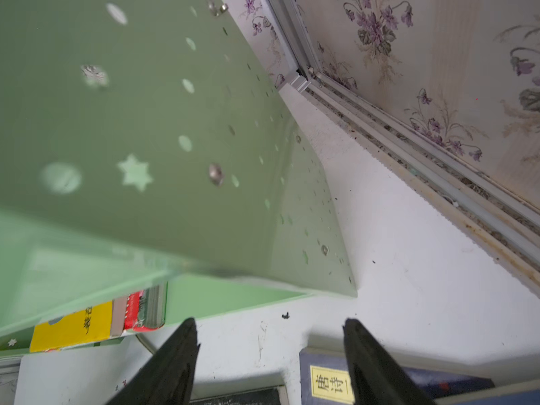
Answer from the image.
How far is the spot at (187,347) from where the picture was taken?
8.7cm.
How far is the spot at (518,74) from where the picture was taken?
19.3cm.
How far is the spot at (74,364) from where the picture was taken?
55.8cm.
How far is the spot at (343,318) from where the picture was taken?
28.9cm.
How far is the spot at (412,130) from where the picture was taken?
34.4cm.
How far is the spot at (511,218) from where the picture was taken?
25.4cm.
